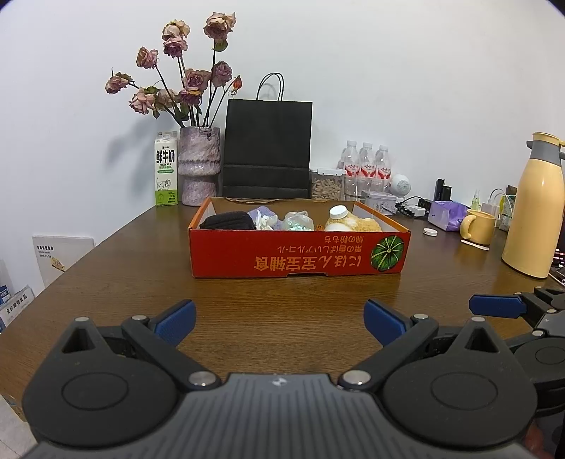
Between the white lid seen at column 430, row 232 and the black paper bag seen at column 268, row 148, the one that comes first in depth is the white lid.
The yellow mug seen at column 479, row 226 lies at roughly 57cm from the camera.
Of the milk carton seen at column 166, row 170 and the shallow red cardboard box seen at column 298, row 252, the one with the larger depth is the milk carton.
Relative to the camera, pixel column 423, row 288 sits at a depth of 36cm.
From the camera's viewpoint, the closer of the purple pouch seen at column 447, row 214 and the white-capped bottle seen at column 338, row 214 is the white-capped bottle.
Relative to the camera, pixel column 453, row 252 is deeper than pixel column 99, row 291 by 21cm.
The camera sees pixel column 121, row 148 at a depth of 80cm.
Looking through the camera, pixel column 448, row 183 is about 94cm away.
